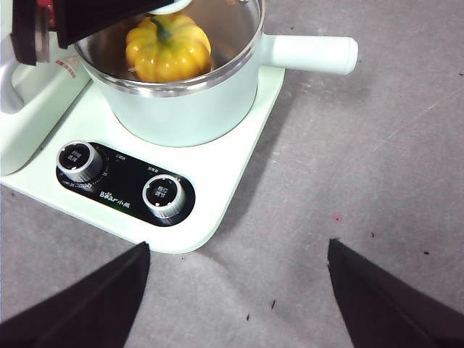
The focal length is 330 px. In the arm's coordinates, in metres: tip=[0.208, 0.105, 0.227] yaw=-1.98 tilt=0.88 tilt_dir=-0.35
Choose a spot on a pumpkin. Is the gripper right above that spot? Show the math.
Pumpkin: at (169, 47)
Going straight down, the gripper lands at: (252, 312)
Error right in the image ≈ -0.070 m
Error up in the image ≈ 0.213 m
Image right, in the arm's axes = (cos(yaw), sin(yaw)) = (cos(-1.98), sin(-1.98)) = (-0.398, -0.917)
Image up, in the arm's axes = (-sin(yaw), cos(yaw)) = (0.917, -0.398)
Move = error right × image right + error up × image up = -0.070 × (-0.398, -0.917) + 0.213 × (0.917, -0.398) = (0.223, -0.021) m
New position = tip + move = (0.208, 0.105) + (0.223, -0.021) = (0.431, 0.084) m
Distance to move = √(0.223² + (-0.021)²) = 0.224 m
Lined up (within 0.02 m)? 0.224 ≥ 0.02, so no
